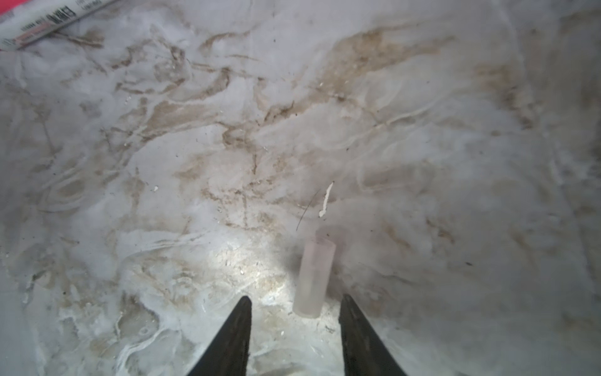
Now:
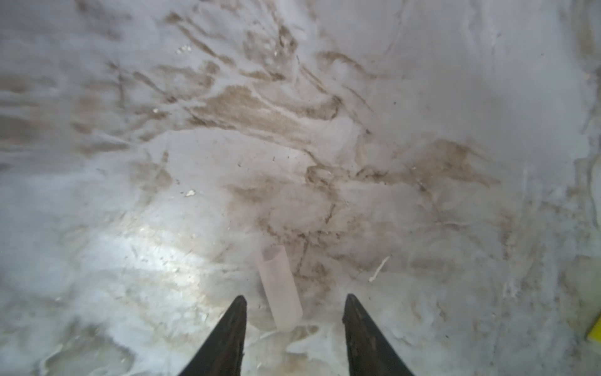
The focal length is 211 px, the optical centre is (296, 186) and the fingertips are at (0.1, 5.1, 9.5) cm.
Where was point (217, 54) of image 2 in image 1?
[143, 91]
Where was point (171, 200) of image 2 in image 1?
[147, 198]
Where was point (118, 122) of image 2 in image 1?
[111, 160]
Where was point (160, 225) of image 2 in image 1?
[146, 216]
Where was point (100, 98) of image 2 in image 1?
[101, 151]
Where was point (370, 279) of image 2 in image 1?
[320, 214]
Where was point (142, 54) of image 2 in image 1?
[111, 116]
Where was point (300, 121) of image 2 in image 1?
[205, 102]
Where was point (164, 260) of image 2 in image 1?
[155, 241]
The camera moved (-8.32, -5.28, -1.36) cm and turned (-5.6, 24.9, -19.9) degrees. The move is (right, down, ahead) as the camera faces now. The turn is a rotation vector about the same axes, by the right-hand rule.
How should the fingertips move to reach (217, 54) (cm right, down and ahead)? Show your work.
Match in image 1: (143, 91)
Lens distortion: small
Without the rotation = (143, 91) rotated by (5.6, -24.9, 19.9) degrees = (-12, -107)
Parallax in x = -12 - 217 = -229 px
Pixels from centre = -12 - 296 = -308 px
Depth = (focal length * move right - pixels from centre * move ahead) / parallax = (211 * (-8.32) - (-308) * (-1.36)) / (-229) = (-1755.52 - 418.88) / (-229) = -2174.4 / (-229) = 9.5 cm
Right of the camera ~ -3.6 cm
Down from the camera ~ -5.6 cm
From the fingertips = (right, down, depth) - fingertips = (-3.6, -5.6, 9.5) - (0.1, 5.1, 9.5) = (-3.7, -10.7, 0.0) cm
If I closed now, would that point be between the fingertips? no
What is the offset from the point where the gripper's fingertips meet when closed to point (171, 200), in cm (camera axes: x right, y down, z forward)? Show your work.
Match in image 1: (147, 198)
Lens distortion: small
Without the rotation = (147, 198) rotated by (5.6, -24.9, 19.9) degrees = (-60, 70)
Parallax in x = -60 - 171 = -231 px
Pixels from centre = -60 - 296 = -356 px
Depth = (focal length * move right - pixels from centre * move ahead) / parallax = (211 * (-8.32) - (-356) * (-1.36)) / (-231) = (-1755.52 - 484.16) / (-231) = -2239.68 / (-231) = 9.7 cm
Right of the camera = (x - centre x) * depth / focal length = (171 - 296) * 9.7 / 211 = -5.7 cm
Down from the camera = (y - centre y) * depth / focal length = (200 - 186) * 9.7 / 211 = 0.6 cm
From the fingertips = (right, down, depth) - fingertips = (-5.7, 0.6, 9.7) - (0.1, 5.1, 9.5) = (-5.8, -4.5, 0.2) cm
If I closed now, would that point be between the fingertips? no
